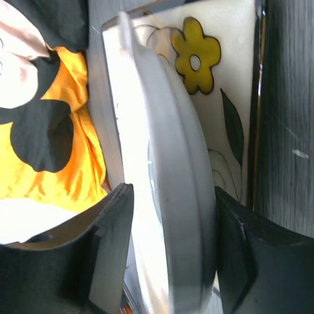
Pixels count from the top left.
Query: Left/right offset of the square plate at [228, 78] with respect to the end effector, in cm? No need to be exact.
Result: Right: 3 cm.
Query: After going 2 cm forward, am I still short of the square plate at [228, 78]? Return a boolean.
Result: True
